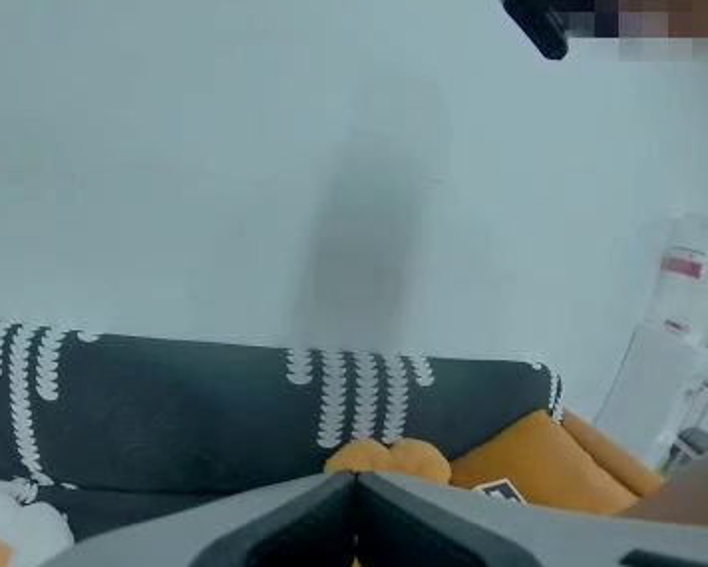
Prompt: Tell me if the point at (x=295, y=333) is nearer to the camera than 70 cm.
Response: Yes

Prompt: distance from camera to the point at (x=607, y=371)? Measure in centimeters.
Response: 95.1 cm

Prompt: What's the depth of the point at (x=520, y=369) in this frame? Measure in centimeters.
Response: 72.0 cm

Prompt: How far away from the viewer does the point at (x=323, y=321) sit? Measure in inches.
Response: 22.6 in

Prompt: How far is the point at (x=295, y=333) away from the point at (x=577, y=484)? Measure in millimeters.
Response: 644 mm

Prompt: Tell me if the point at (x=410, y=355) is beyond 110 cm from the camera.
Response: No

